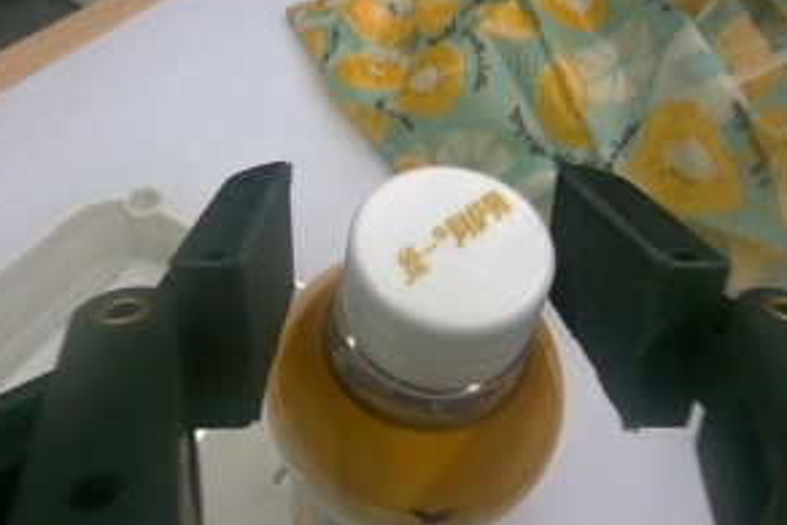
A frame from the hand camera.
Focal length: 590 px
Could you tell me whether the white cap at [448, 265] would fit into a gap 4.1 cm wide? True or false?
True
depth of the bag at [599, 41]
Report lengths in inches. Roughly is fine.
10 in
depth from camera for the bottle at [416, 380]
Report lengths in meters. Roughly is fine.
0.07 m
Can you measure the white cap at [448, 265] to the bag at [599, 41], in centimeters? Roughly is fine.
23 cm
